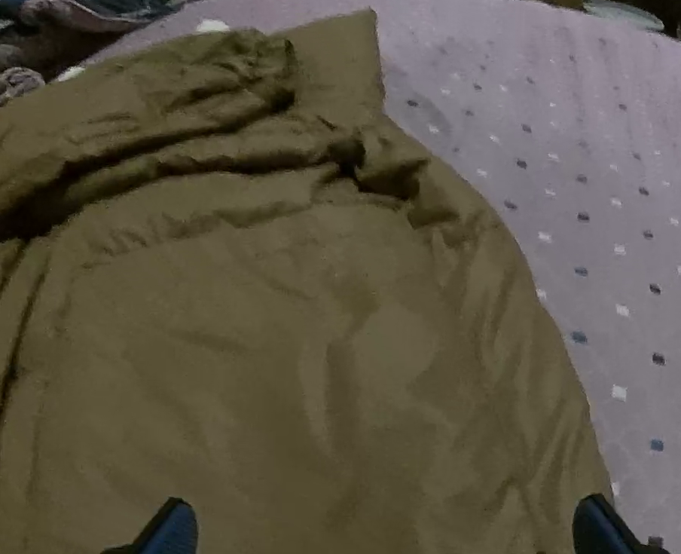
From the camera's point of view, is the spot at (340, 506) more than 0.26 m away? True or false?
false

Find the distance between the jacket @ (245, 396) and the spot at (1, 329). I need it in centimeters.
18.8 cm

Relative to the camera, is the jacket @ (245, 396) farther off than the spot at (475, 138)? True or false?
false

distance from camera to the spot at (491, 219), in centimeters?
21.4 cm

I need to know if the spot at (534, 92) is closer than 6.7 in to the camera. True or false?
false

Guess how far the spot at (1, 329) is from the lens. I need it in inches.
9.0 in

